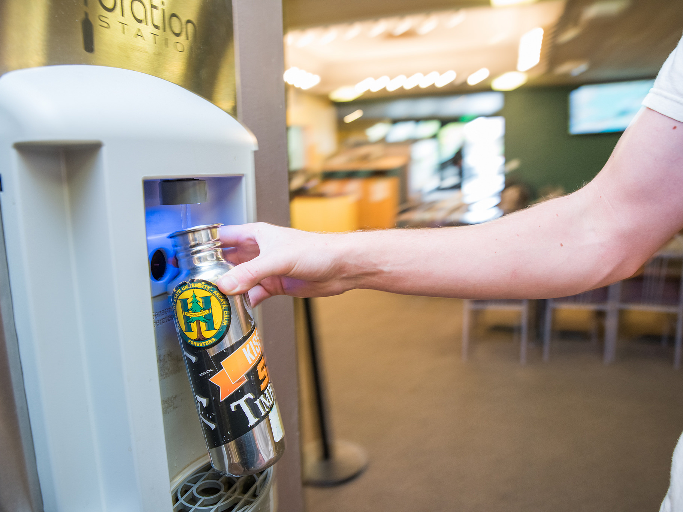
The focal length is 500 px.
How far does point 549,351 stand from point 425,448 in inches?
62.6

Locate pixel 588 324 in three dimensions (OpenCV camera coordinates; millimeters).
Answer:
(1947, 543, 4014)

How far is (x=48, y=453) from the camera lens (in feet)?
1.91

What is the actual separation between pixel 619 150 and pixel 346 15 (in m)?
3.70

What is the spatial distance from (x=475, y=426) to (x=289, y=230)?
214cm

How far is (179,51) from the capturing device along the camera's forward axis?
2.53 feet

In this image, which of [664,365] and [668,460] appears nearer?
[668,460]

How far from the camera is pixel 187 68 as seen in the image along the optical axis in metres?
0.79

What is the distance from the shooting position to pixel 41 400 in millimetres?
569

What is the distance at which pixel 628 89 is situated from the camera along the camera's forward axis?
7.41 m

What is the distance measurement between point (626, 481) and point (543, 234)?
1.84 m

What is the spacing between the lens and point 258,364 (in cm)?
62

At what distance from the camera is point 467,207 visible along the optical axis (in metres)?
4.87

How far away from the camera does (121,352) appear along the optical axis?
1.85ft

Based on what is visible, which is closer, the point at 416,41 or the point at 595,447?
the point at 595,447

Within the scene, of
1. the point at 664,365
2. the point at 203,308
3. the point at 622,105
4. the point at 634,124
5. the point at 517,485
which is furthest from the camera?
the point at 622,105

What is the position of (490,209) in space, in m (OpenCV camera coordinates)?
(1.64, -0.51, 5.60)

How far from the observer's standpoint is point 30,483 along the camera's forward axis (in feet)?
1.96

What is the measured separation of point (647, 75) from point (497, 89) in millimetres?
2068

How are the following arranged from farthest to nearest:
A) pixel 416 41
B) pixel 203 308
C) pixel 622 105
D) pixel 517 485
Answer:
pixel 622 105
pixel 416 41
pixel 517 485
pixel 203 308

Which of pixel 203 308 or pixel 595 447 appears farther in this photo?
pixel 595 447

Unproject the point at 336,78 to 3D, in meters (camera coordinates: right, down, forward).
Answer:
(-0.08, -2.58, 7.31)

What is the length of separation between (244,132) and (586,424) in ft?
8.14
